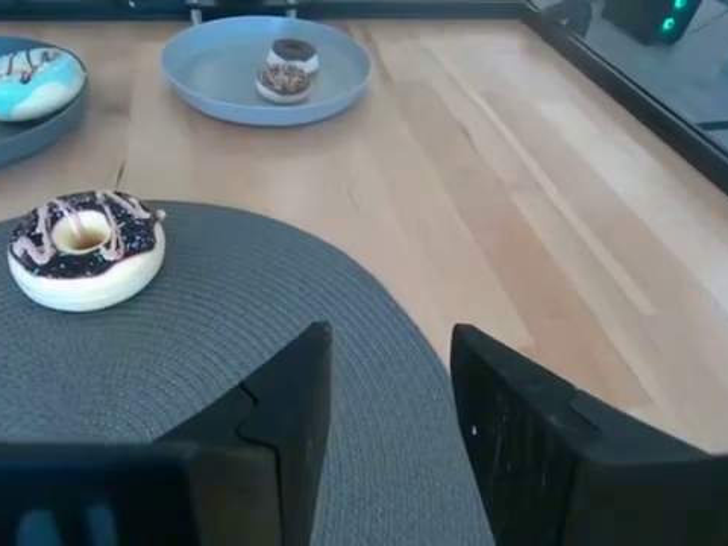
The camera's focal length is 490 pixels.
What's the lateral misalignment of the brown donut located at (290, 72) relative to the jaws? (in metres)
left: 0.064
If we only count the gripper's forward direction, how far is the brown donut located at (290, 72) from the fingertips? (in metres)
0.373
